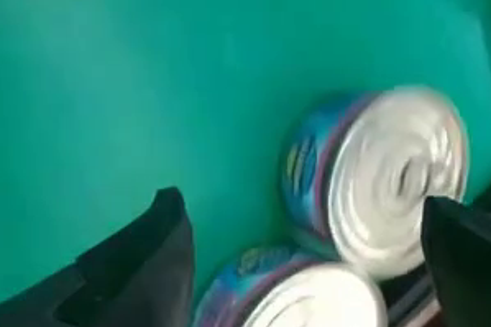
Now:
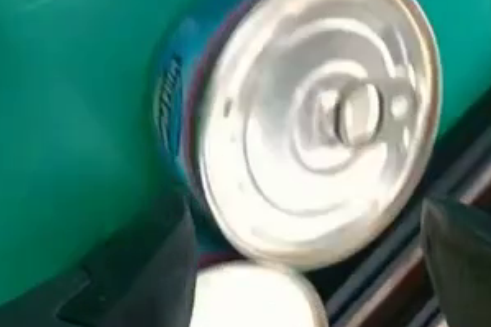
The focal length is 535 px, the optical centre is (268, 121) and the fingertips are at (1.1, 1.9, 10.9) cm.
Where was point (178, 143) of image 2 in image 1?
[309, 187]
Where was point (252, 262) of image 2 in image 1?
[341, 265]
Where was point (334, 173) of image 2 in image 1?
[397, 214]
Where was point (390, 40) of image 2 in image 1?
[437, 135]
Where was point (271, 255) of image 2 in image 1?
[354, 262]
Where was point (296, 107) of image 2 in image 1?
[380, 173]
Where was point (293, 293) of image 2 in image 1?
[365, 293]
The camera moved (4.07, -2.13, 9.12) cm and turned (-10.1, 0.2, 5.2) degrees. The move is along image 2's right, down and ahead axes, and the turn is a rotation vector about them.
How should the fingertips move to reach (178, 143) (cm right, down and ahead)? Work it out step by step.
Match in image 1: (309, 187)
Lens distortion: small
Without the rotation = (309, 187) rotated by (10.1, -0.2, -5.2) degrees = (308, 89)
Parallax in x = 308 - 178 = 130 px
Pixels from centre = 308 - 268 = 40 px
Depth = (focal length × move right - pixels from centre × move ahead) / parallax = (535 × 4.07 - 40 × 9.12) / 130 = (2177.45 - 364.8) / 130 = 1812.65 / 130 = 13.9 cm
Right of the camera = (x - centre x) × depth / focal length = (178 - 268) × 13.9 / 535 = -2.3 cm
Down from the camera = (y - centre y) × depth / focal length = (143 - 121) × 13.9 / 535 = 0.6 cm
From the fingertips = (right, down, depth) - fingertips = (-2.3, 0.6, 13.9) - (1.1, 1.9, 10.9) = (-3.4, -1.3, 3.0) cm
Between the fingers? no
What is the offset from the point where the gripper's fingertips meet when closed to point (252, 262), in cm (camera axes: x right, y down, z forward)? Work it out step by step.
Match in image 1: (341, 265)
Lens distortion: small
Without the rotation = (341, 265) rotated by (10.1, -0.2, -5.2) degrees = (345, 161)
Parallax in y = 161 - 262 = -101 px
Pixels from centre = 161 - 121 = 40 px
Depth = (focal length × move down - pixels from centre × move ahead) / parallax = (535 × (-2.13) - 40 × 9.12) / (-101) = (-1139.55 - 364.8) / (-101) = -1504.35 / (-101) = 14.9 cm
Right of the camera = (x - centre x) × depth / focal length = (252 - 268) × 14.9 / 535 = -0.4 cm
Down from the camera = (y - centre y) × depth / focal length = (262 - 121) × 14.9 / 535 = 3.9 cm
From the fingertips = (right, down, depth) - fingertips = (-0.4, 3.9, 14.9) - (1.1, 1.9, 10.9) = (-1.5, 2.0, 4.0) cm
Between the fingers? no
